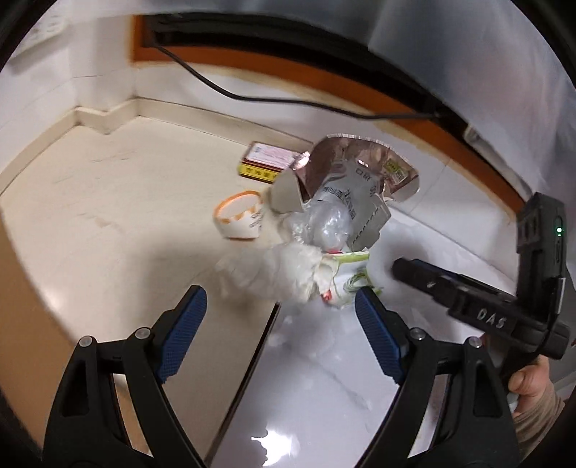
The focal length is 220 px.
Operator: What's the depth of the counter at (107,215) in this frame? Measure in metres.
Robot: 0.197
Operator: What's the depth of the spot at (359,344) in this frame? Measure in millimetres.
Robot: 184
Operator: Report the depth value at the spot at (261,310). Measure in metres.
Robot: 0.185
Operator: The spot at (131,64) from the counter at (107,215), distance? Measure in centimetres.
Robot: 31.7
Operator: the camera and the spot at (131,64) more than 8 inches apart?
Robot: yes
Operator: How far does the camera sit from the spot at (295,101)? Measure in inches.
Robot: 9.0
